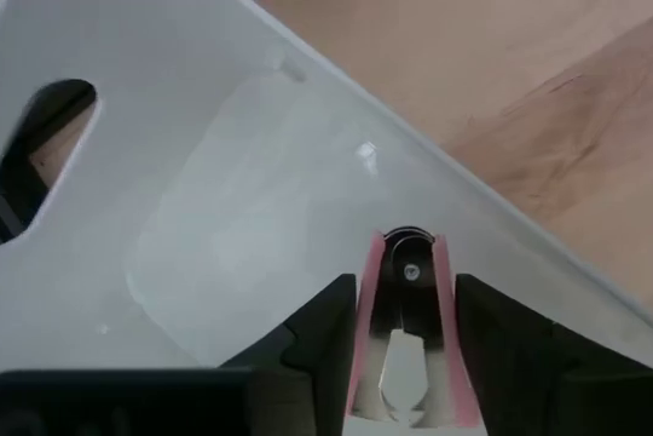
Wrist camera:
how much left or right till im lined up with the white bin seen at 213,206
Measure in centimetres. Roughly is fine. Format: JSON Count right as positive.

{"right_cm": -7}

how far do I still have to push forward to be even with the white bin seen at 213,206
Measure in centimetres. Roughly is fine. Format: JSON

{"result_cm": 5}

